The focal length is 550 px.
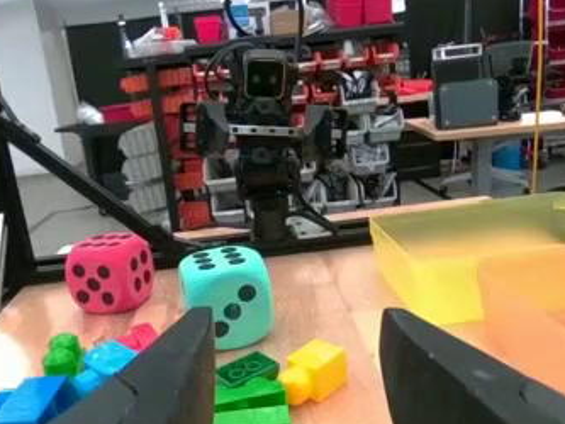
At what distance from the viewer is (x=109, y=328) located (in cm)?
57.8

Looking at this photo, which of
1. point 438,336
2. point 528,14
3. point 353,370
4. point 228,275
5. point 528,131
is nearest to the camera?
point 438,336

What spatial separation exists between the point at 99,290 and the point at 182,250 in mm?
165

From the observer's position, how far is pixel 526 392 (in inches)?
2.79

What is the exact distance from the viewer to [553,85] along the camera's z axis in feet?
12.63

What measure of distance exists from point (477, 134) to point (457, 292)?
189.8 cm

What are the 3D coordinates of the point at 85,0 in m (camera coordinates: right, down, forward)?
(-1.566, -1.676, 4.337)

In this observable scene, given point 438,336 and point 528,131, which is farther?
point 528,131

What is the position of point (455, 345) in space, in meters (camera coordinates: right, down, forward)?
(0.027, 0.021, 0.087)

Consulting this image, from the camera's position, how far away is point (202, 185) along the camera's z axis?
2713 mm

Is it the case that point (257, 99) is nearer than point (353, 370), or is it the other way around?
point (353, 370)

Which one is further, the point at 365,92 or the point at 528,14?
the point at 528,14

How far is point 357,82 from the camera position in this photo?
232.4 centimetres

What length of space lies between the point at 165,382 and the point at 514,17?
510.9 cm

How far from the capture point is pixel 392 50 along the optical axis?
2312mm

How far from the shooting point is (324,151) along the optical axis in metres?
0.59

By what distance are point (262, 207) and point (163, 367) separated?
68.8 cm

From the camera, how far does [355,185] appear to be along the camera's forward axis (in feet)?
7.86

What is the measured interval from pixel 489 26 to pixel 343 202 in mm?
2952

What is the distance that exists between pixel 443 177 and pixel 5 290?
3.33 m

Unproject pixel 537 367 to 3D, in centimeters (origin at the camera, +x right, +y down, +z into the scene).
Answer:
(18.7, 11.5, 41.0)

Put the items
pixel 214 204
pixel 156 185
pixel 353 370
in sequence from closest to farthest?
pixel 353 370, pixel 214 204, pixel 156 185

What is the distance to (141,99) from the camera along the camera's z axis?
2.80m
